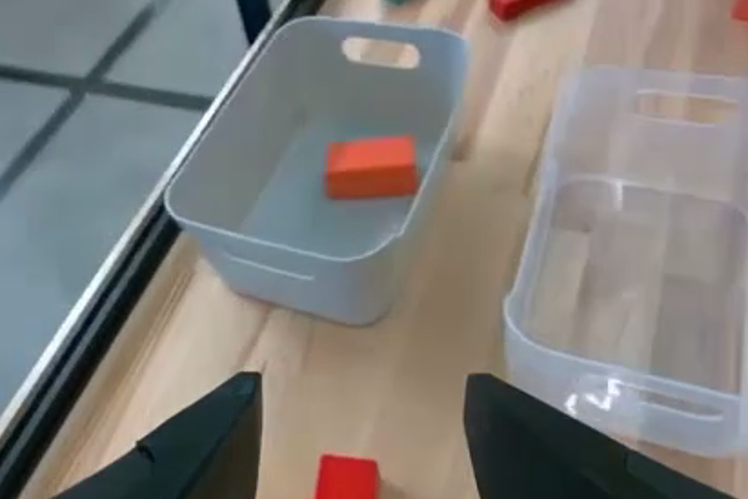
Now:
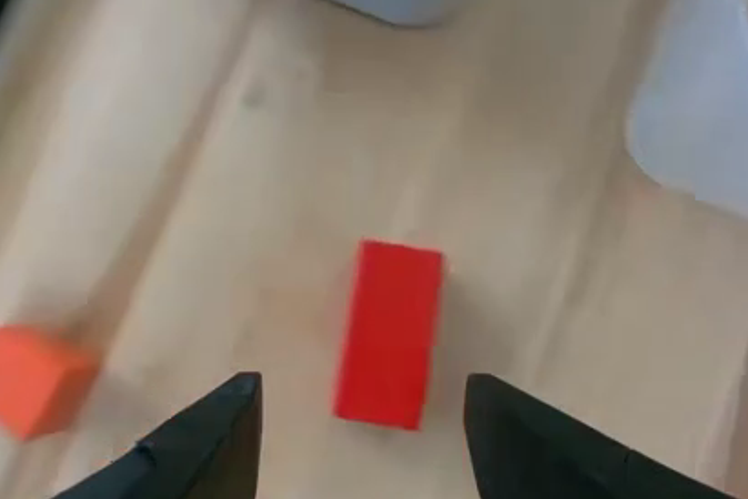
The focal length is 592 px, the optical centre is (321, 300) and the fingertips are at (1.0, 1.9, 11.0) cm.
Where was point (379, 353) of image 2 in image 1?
out of view
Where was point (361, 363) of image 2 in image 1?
out of view
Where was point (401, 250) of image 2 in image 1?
[346, 460]
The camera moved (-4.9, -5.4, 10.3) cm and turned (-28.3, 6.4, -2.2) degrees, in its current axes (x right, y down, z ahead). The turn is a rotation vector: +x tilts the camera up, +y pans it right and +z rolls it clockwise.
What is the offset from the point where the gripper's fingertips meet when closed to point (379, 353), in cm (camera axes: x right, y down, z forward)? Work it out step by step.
Match in image 1: out of view, so can't triangulate
Depth by eye ~ 19.7 cm
Right of the camera = (x - centre x) * depth / focal length = (379 - 321) * 19.7 / 592 = 1.9 cm
Down from the camera = (y - centre y) * depth / focal length = (353 - 300) * 19.7 / 592 = 1.8 cm
From the fingertips = (right, down, depth) - fingertips = (1.9, 1.8, 19.7) - (1.0, 1.9, 11.0) = (0.9, -0.1, 8.7) cm
Between the fingers? no
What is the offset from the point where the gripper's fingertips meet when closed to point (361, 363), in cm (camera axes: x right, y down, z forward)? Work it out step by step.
Match in image 1: out of view, so can't triangulate
Depth by eye ~ 19.7 cm
Right of the camera = (x - centre x) * depth / focal length = (361 - 321) * 19.7 / 592 = 1.3 cm
Down from the camera = (y - centre y) * depth / focal length = (363 - 300) * 19.7 / 592 = 2.1 cm
From the fingertips = (right, down, depth) - fingertips = (1.3, 2.1, 19.7) - (1.0, 1.9, 11.0) = (0.3, 0.2, 8.7) cm
Between the fingers? no
